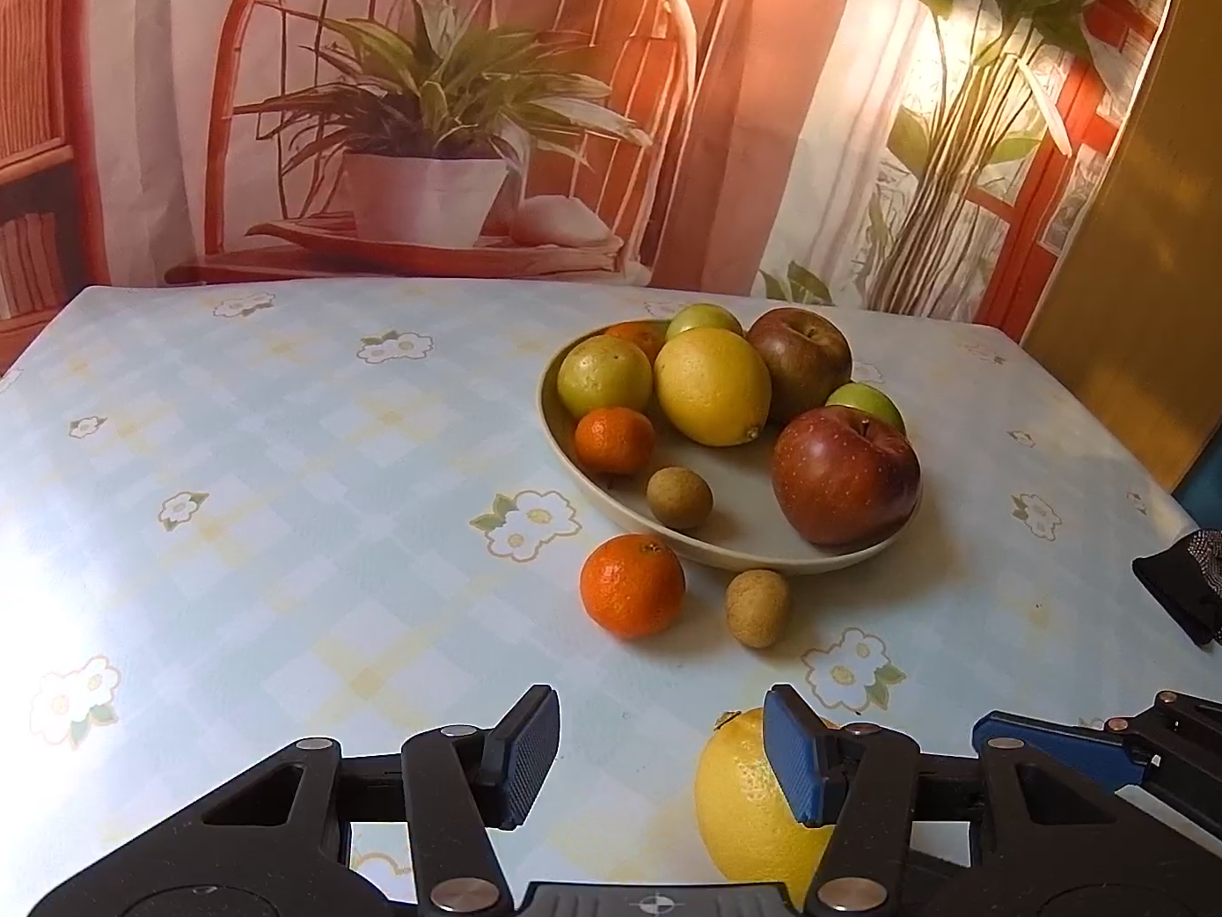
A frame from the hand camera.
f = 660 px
If paint floods the photo upward from the bottom, does the small brown fruit at (x=757, y=608) stay clear of it longer than the yellow lemon? yes
If someone denied that the mandarin at (x=632, y=584) is nearer the camera than the yellow lemon, would they be wrong or right? right
Is it correct to say that the mandarin at (x=632, y=584) sits nearer to the camera than the yellow lemon? no
